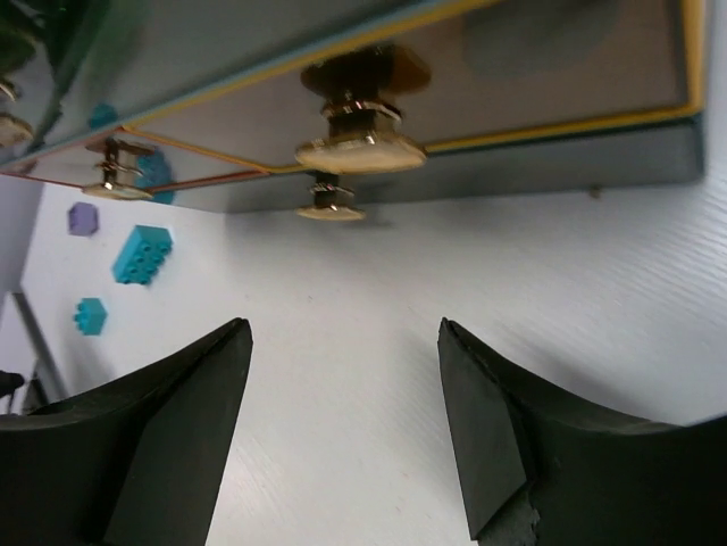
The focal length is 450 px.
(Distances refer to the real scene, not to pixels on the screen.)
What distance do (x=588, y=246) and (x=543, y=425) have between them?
0.522ft

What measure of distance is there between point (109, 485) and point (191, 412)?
31 mm

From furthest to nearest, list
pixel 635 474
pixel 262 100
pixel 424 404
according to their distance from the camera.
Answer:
pixel 424 404
pixel 262 100
pixel 635 474

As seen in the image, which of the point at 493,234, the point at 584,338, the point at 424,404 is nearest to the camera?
the point at 584,338

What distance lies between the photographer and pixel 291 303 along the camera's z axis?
32.2 centimetres

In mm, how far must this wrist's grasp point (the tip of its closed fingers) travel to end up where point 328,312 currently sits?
151

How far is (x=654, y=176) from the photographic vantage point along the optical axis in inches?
6.89

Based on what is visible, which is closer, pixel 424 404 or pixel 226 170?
pixel 226 170

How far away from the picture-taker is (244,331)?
142 millimetres

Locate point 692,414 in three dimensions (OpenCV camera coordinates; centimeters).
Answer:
(13.1, 5.4, 17.6)

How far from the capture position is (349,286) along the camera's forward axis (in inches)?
11.40

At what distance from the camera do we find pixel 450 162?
0.18m

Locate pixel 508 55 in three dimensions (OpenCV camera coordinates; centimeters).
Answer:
(3.1, -4.8, 9.5)

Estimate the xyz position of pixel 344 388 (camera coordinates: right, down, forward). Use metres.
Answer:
(-0.012, 0.070, 0.288)

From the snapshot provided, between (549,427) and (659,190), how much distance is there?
0.17 metres

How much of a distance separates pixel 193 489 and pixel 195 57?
101 mm

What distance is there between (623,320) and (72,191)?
2.204 feet

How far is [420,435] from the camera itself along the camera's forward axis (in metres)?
0.25

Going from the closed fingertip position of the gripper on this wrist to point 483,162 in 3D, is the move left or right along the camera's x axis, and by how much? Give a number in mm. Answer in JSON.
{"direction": "right", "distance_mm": 53}

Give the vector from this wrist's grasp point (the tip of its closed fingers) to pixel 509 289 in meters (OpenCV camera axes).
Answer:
(0.080, -0.012, 0.075)

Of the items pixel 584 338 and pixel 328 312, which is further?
pixel 328 312

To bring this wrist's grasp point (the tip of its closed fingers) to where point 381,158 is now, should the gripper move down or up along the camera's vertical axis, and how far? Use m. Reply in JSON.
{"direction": "up", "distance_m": 0.052}

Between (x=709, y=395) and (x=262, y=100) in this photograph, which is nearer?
(x=262, y=100)

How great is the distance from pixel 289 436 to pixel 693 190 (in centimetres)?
27.7

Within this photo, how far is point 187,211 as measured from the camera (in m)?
0.41

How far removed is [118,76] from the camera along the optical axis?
0.389 feet

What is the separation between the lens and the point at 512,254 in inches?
8.81
